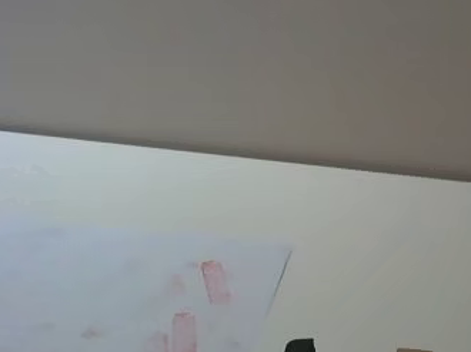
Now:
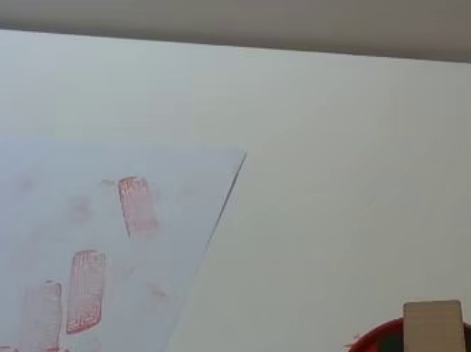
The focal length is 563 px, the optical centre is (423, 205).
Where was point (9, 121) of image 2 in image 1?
[119, 215]
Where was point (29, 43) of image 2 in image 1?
[128, 155]
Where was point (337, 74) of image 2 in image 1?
[360, 187]
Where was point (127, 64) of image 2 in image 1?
[202, 174]
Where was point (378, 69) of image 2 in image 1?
[391, 184]
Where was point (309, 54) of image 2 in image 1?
[338, 171]
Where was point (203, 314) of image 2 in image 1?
out of view
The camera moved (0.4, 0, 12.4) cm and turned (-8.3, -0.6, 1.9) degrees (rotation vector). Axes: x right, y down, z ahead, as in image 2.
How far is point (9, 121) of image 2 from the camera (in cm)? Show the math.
Match in image 1: (119, 215)
Lens distortion: too large to triangulate
Depth by eye ≈ 33.8 cm
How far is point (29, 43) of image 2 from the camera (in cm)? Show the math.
Match in image 1: (128, 155)
Lens distortion: too large to triangulate
Depth by eye ≈ 39.6 cm
